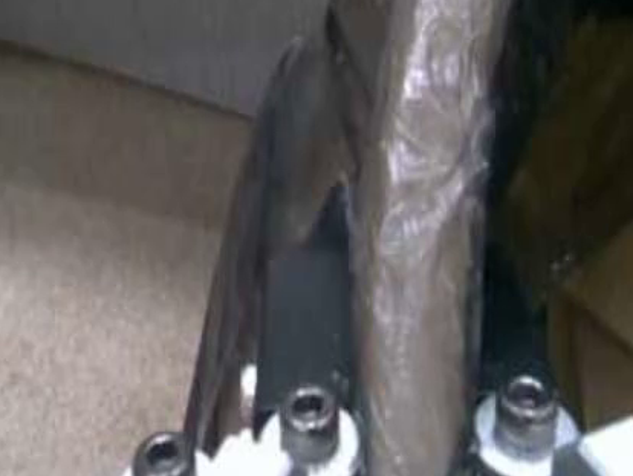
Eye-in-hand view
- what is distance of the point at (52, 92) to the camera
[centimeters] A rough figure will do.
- Around 67 cm
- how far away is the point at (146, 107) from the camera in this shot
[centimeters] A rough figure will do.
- Around 65 cm
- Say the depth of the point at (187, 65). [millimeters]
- Around 625 mm
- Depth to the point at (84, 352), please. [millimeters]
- Around 510 mm
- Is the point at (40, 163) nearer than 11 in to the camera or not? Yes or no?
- No
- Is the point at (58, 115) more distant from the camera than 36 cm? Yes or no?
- Yes
